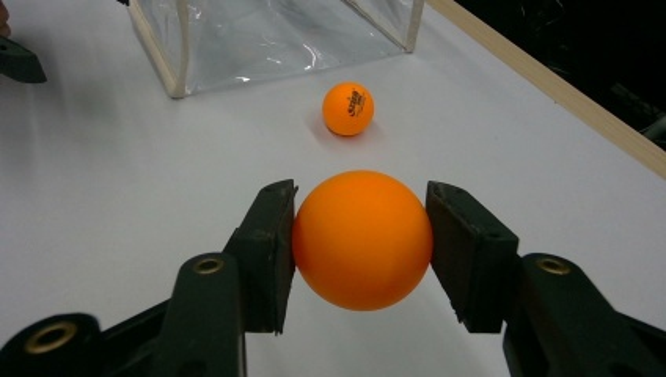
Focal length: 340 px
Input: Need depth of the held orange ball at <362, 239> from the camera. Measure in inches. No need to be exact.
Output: 3 inches
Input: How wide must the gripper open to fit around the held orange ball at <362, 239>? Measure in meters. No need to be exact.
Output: 0.04 meters
